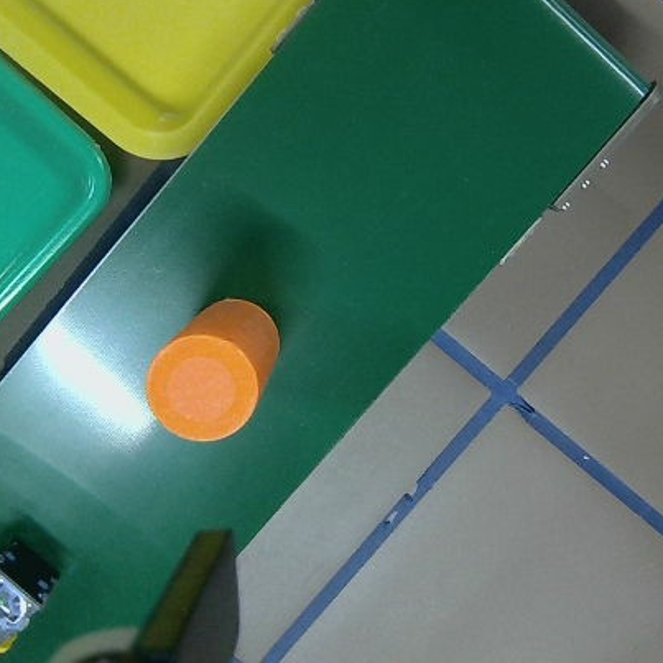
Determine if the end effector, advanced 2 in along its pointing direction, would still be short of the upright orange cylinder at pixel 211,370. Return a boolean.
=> True
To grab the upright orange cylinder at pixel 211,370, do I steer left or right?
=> Left
